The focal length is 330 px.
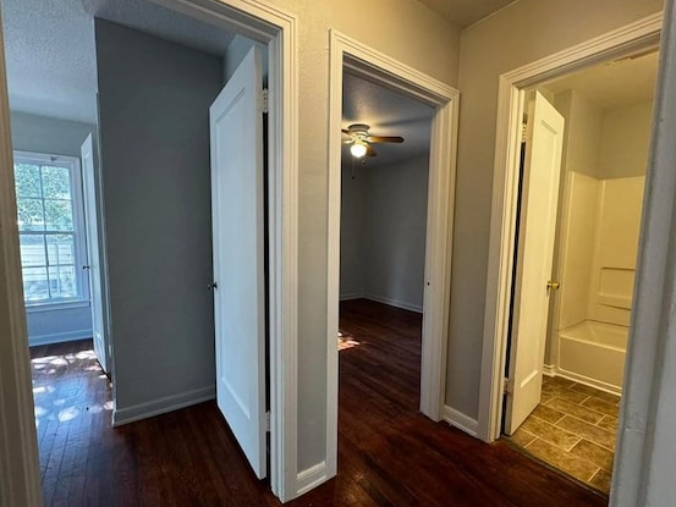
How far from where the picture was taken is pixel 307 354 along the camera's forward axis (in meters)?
1.51

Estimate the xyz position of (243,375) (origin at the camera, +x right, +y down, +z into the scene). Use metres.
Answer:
(-0.50, 0.66, 1.72)

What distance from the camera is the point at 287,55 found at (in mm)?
1338

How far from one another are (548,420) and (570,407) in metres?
0.32

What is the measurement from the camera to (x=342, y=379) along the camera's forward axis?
277cm

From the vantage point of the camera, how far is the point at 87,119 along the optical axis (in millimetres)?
3601

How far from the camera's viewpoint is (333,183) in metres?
1.52

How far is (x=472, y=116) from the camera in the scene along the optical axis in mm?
1983

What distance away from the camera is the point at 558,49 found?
5.38 feet

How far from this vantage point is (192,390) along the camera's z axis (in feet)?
7.53

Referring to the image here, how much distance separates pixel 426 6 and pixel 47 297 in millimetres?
4517

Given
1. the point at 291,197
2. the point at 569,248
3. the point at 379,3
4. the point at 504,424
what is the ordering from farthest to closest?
the point at 569,248 → the point at 504,424 → the point at 379,3 → the point at 291,197

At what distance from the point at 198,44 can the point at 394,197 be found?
4.10m

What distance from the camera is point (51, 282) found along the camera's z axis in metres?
3.65

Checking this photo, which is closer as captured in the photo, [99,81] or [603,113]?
[99,81]

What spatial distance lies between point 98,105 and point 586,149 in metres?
3.82

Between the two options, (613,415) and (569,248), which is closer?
(613,415)

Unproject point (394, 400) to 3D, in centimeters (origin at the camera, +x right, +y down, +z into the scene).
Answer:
(42, 110, 242)

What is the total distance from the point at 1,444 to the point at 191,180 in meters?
1.76

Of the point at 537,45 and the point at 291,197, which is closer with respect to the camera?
the point at 291,197

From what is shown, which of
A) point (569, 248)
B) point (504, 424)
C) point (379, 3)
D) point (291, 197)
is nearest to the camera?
point (291, 197)

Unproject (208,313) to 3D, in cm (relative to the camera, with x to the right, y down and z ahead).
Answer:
(-95, 44, 237)

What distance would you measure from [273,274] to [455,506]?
53.1 inches
